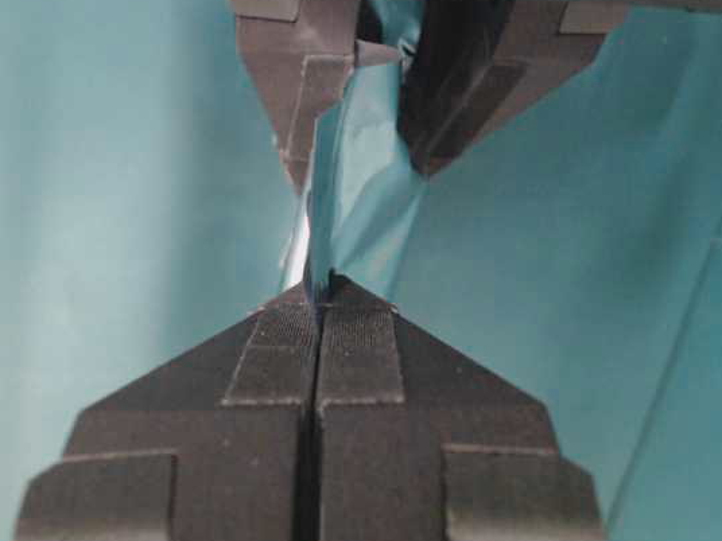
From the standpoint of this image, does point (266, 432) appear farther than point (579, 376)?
No

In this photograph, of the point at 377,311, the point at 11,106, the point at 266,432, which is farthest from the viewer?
the point at 11,106

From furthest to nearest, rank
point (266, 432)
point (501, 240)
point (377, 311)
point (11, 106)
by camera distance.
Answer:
point (501, 240)
point (11, 106)
point (377, 311)
point (266, 432)

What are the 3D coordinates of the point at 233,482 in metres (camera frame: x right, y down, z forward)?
(-0.012, 0.020, 0.082)

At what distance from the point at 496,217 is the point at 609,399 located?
0.301ft

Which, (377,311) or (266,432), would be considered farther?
(377,311)

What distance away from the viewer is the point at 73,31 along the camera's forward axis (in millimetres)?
258

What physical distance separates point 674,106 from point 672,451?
0.14m

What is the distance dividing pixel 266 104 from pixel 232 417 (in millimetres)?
119

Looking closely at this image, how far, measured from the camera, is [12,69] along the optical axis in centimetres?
26.1

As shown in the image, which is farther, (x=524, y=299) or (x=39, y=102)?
(x=524, y=299)

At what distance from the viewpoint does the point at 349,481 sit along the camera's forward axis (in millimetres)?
83

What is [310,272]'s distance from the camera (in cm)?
13.4

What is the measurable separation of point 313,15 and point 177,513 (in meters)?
0.12

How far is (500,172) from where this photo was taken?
0.29 meters

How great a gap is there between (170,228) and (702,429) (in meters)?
0.22

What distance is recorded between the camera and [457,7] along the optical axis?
0.21m

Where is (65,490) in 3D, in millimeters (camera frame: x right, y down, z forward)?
(-27, 20, 78)

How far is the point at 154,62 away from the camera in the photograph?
0.26 meters

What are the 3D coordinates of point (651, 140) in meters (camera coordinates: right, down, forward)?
(0.096, -0.043, 0.292)

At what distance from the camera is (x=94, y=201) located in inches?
11.10

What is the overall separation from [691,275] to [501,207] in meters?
0.08

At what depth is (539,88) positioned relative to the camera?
19.8cm
